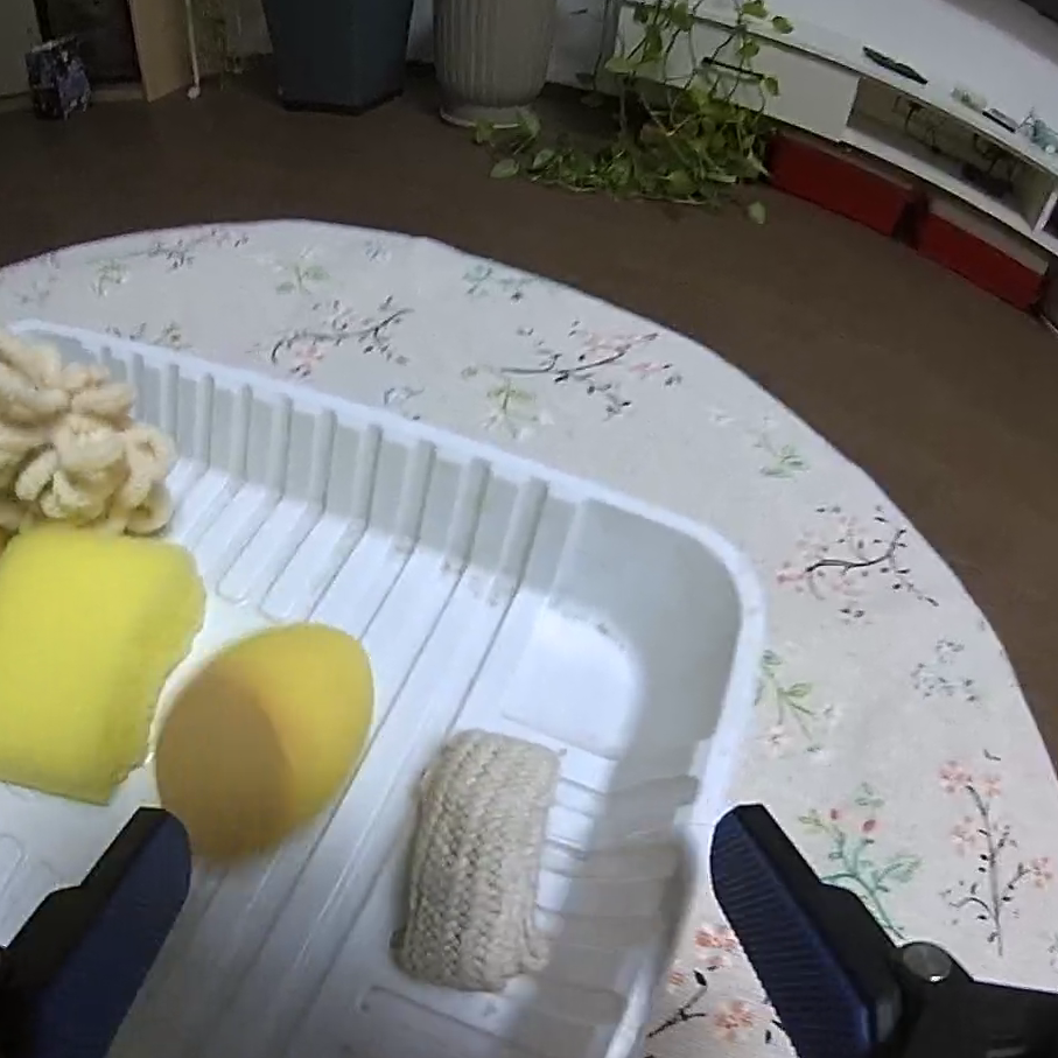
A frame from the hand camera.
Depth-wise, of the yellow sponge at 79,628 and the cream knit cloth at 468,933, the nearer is the cream knit cloth.
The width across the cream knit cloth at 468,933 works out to 2.6 cm.
